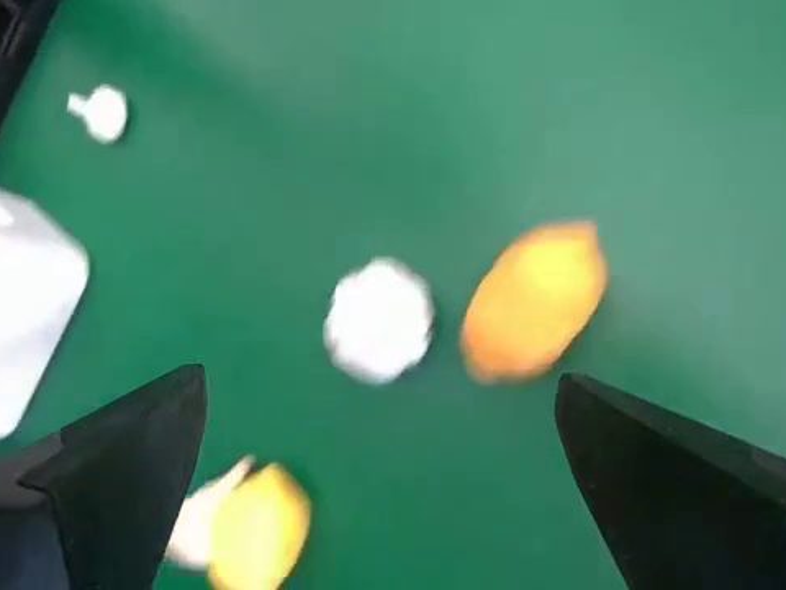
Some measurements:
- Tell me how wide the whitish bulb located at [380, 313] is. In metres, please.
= 0.054
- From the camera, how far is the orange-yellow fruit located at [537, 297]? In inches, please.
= 9.1
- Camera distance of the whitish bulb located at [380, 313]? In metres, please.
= 0.268
